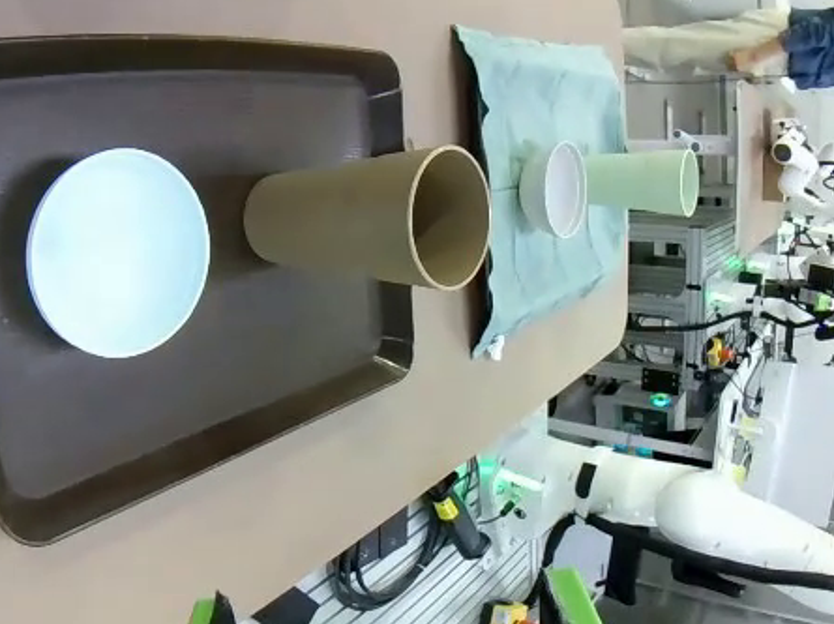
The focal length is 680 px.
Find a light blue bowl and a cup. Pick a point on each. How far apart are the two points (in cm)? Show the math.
Light blue bowl: at (119, 231), depth ≈ 34.4 cm
Cup: at (402, 218), depth ≈ 36.8 cm
Gap in the image plane ≈ 15.8 cm
Depth gap = 36.8 − 34.4 = 2.4 cm
Distance = √(gap in the image plane² + depth gap²) = √(15.8² + 2.4²) = 16.0 cm
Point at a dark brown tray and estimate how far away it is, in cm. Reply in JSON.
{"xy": [77, 433], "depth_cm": 38.2}
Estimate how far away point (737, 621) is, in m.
3.761
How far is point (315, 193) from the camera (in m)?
0.415
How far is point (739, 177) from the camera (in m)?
2.015
